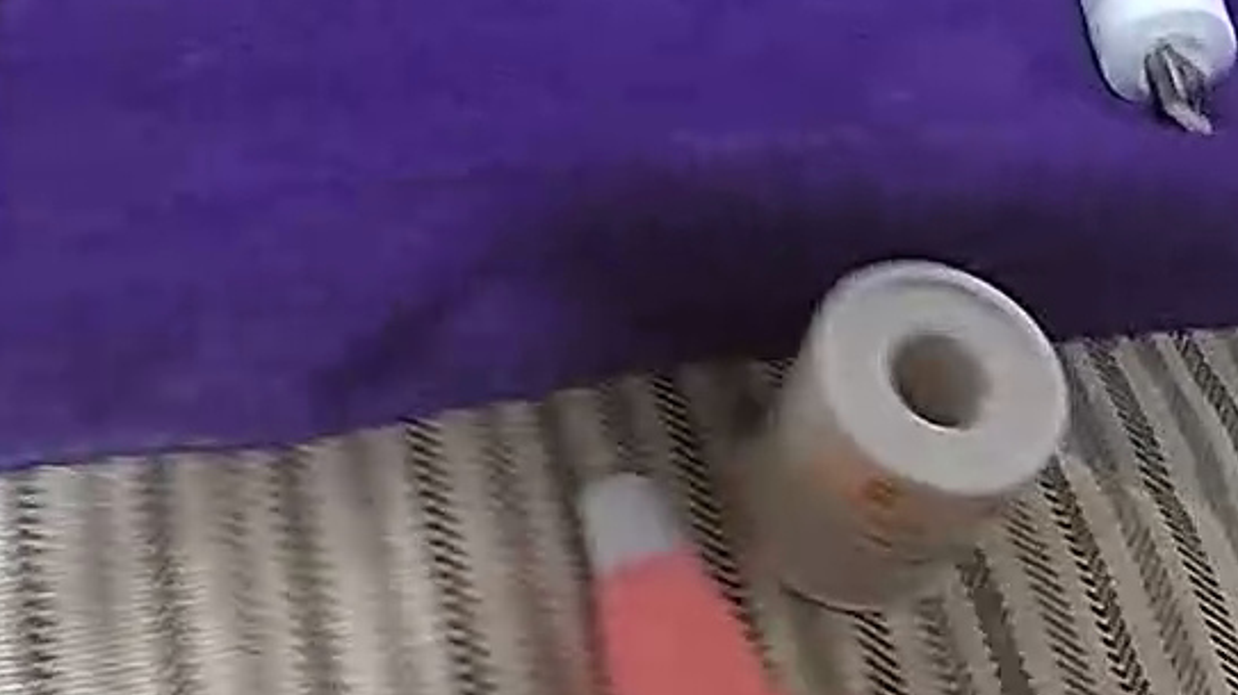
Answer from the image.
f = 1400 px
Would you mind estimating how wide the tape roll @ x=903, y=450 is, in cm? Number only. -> 2.7
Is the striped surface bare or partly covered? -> Partly covered
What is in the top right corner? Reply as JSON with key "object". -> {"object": "white rounded object with a metallic tip"}
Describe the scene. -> A white cylinder with a round hole in its end sits on a beige and dark striped fabric, near a blurry coral-pink object with a pale tip. Behind them is a purple surface with a dark shadow on it. Part of a white object with a metallic tip shows in the top right corner.
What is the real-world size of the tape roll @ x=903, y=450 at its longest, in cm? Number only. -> 4.1
